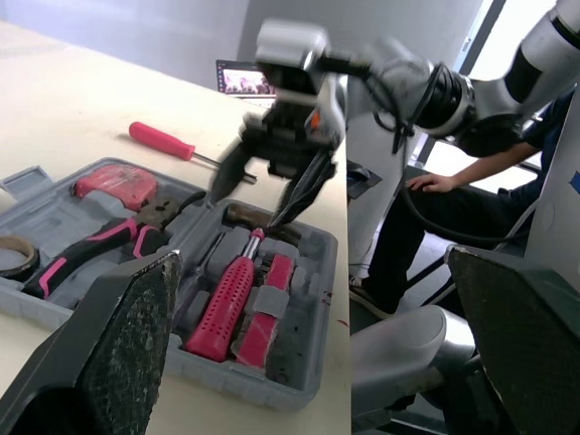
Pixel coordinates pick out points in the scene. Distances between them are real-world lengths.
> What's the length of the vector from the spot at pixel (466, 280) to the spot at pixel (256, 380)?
14.9 cm
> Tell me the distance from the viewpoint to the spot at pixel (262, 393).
21.3 cm
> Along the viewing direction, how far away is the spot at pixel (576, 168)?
26.4 cm
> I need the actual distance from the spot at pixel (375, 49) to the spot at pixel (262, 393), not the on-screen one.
30.7 cm
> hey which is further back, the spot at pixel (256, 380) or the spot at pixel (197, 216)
the spot at pixel (197, 216)
